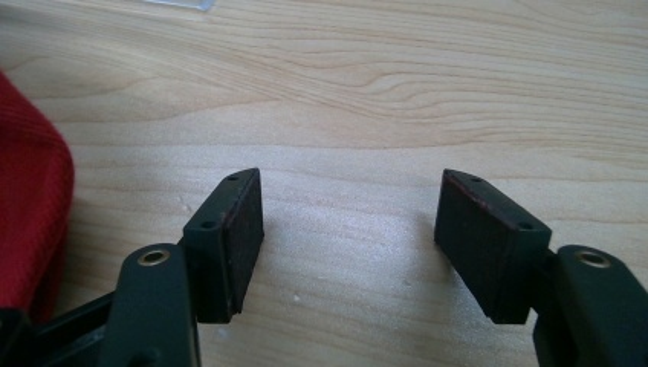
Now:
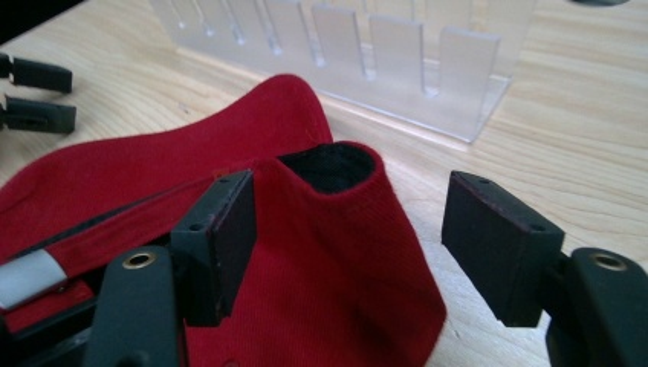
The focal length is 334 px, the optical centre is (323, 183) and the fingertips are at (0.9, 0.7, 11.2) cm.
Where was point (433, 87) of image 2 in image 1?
out of view
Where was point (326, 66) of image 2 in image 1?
out of view
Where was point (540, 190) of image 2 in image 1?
[278, 42]
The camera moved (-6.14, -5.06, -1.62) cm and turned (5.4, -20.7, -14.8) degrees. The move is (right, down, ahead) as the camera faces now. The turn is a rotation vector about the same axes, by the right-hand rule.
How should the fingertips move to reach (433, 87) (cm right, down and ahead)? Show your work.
In image 1: out of view, so can't triangulate
Estimated depth ≈ 18.1 cm
Right of the camera = (x − centre x) × depth / focal length = (433 − 323) × 18.1 / 334 = 6.0 cm
Down from the camera = (y − centre y) × depth / focal length = (87 − 183) × 18.1 / 334 = -5.2 cm
From the fingertips = (right, down, depth) − fingertips = (6.0, -5.2, 18.1) − (0.9, 0.7, 11.2) = (5.1, -5.9, 6.9) cm
Would the fingertips close on that exact spot? no
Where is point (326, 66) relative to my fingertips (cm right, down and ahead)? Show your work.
In image 1: out of view, so can't triangulate
Estimated depth ≈ 21.9 cm
Right of the camera = (x − centre x) × depth / focal length = (326 − 323) × 21.9 / 334 = 0.2 cm
Down from the camera = (y − centre y) × depth / focal length = (66 − 183) × 21.9 / 334 = -7.7 cm
From the fingertips = (right, down, depth) − fingertips = (0.2, -7.7, 21.9) − (0.9, 0.7, 11.2) = (-0.7, -8.4, 10.7) cm
Would the fingertips close on that exact spot? no
